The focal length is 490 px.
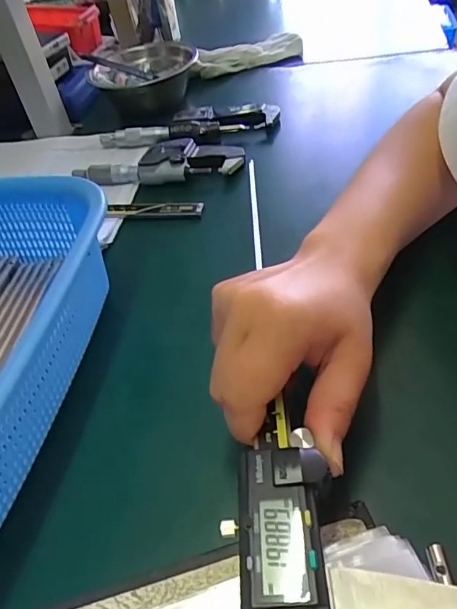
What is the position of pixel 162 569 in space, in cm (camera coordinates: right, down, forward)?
(-3.0, 11.8, 21.6)

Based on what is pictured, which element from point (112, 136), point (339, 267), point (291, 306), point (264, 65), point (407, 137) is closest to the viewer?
point (291, 306)

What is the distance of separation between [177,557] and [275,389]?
0.296 feet

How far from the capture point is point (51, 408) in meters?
0.267

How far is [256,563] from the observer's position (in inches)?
6.49

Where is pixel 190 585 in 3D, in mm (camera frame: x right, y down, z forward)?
(-16, 121, 209)

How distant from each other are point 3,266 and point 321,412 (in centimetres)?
26.1

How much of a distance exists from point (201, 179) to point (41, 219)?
0.149 m

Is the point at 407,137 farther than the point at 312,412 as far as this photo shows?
Yes

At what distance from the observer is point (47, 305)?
243mm

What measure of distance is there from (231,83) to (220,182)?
22.3 centimetres

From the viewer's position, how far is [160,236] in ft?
1.339

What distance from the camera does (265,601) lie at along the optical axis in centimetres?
15.6

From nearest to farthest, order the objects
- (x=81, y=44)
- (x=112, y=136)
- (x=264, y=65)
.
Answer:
(x=112, y=136) → (x=264, y=65) → (x=81, y=44)

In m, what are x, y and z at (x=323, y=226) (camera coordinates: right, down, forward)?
(0.055, -0.046, 0.284)

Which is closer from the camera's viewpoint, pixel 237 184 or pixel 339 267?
pixel 339 267

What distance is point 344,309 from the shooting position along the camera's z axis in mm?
225

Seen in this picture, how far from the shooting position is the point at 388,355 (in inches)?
10.90

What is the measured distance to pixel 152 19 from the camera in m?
0.664

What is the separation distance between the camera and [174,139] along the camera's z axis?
0.456 meters

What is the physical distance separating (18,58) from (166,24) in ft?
0.948

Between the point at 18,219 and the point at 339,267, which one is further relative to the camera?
the point at 18,219

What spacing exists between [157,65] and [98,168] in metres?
0.199
